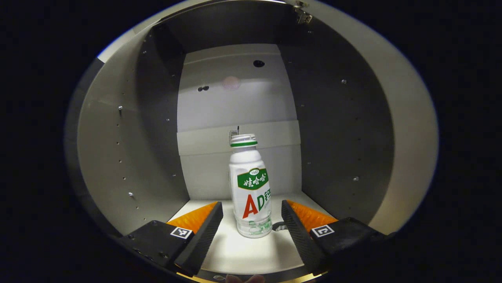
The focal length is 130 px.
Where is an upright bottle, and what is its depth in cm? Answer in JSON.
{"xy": [251, 192], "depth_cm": 15.0}
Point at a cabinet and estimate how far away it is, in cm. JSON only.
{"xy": [345, 129], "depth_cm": 15.0}
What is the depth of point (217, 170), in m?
0.333
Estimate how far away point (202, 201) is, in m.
0.323
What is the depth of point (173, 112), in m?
0.304
